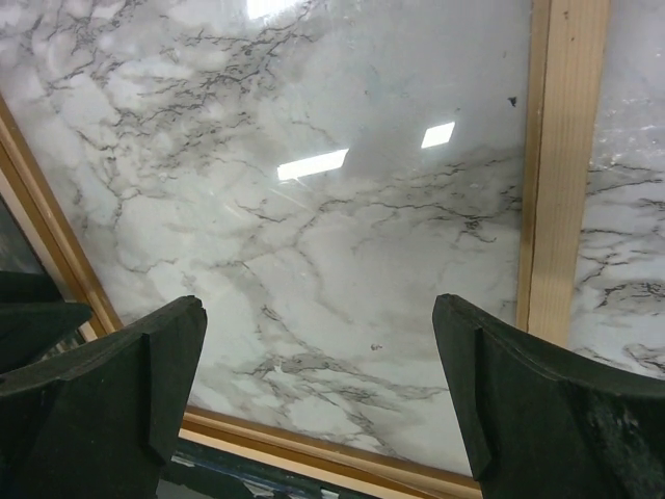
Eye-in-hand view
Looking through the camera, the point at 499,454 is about 3.7 inches away.
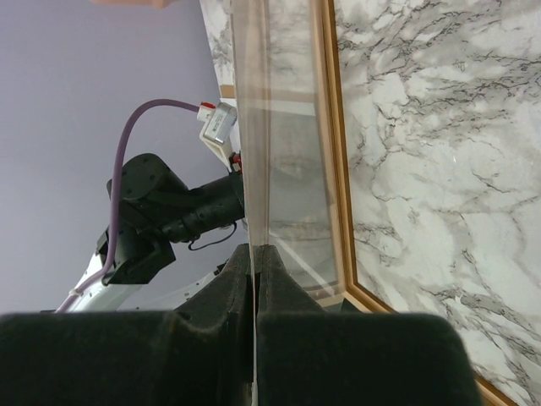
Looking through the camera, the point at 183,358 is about 1.5 inches away.
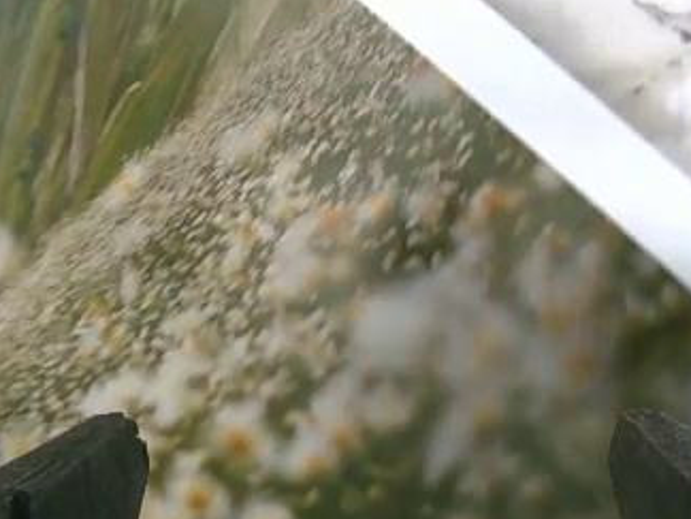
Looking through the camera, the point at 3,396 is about 10.4 inches away.
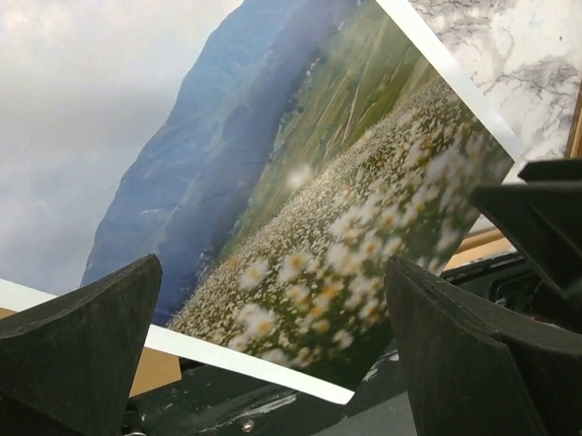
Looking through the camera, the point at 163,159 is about 9.2 inches away.
